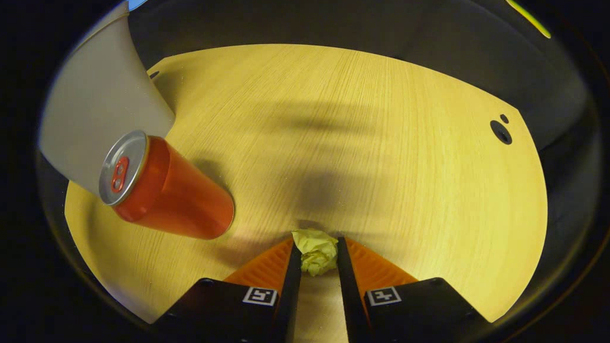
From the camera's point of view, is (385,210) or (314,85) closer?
(385,210)

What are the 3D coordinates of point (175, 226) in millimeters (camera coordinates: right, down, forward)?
(-89, 44, 101)

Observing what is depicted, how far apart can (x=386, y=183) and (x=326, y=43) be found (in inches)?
14.56

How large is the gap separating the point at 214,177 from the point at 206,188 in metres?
0.065

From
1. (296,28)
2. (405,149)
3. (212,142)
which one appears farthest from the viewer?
(296,28)

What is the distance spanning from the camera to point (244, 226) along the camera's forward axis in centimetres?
16.2

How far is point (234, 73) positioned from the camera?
276mm

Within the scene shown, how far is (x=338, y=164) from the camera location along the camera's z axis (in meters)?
0.183

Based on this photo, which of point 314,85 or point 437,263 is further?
point 314,85

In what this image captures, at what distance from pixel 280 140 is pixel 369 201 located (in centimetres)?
11.7

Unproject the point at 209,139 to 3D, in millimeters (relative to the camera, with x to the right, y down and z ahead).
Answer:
(-119, -45, 209)

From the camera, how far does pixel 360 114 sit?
21.0 cm

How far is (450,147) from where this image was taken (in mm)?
182

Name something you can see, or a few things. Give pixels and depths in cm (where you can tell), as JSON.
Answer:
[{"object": "pop can", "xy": [168, 189]}, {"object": "wooden desktop", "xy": [380, 141], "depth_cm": 19.0}, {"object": "garbage bin", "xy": [100, 118]}, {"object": "crumpled paper", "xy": [316, 251], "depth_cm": 12.7}]

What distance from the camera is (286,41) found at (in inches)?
13.38

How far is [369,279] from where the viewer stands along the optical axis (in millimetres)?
83

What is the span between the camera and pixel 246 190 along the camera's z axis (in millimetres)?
177

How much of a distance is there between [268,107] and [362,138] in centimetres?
12.5
